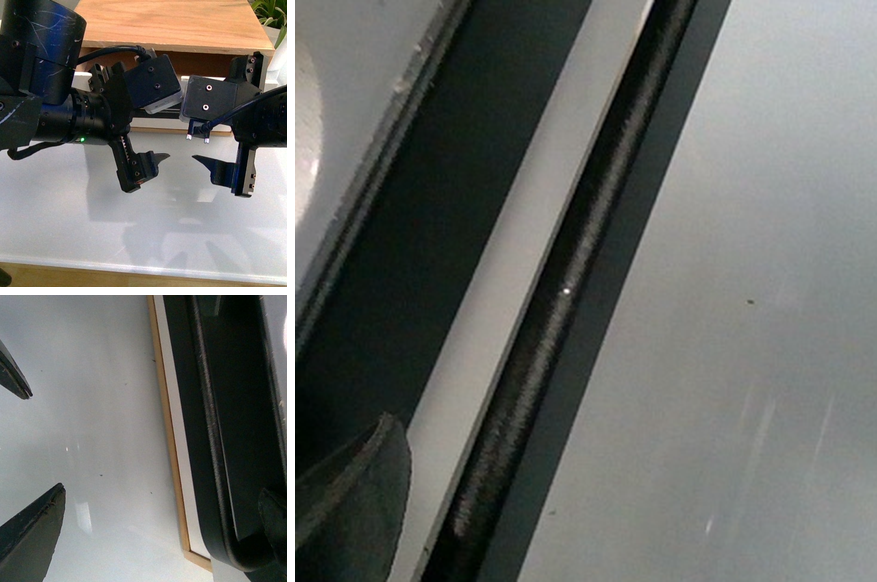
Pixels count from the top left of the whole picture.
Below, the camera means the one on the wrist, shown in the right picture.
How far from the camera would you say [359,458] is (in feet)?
0.29

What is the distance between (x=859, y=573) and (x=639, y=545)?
2.81 inches

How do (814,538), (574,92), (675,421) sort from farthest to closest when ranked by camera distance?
(675,421) > (814,538) > (574,92)

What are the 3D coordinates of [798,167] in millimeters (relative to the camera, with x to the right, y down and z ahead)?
(83, -48, 284)

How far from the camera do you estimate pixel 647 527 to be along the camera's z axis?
25.1 cm

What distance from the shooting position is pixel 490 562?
0.09 metres

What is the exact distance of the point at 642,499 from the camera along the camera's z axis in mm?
256

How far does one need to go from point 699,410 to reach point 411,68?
0.19 m

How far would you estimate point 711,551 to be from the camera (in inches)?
9.48

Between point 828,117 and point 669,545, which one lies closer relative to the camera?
point 669,545

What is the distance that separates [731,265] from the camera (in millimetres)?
279

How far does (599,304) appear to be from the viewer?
0.331ft

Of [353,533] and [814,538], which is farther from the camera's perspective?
[814,538]

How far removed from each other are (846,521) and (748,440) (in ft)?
0.13

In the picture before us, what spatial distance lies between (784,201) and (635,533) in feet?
0.44

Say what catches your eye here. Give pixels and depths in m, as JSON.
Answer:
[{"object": "drawer", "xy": [381, 38], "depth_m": 0.092}]

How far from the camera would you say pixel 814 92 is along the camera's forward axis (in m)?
0.29

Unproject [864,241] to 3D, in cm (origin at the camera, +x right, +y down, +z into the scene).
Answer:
(10.1, -1.8, 26.3)
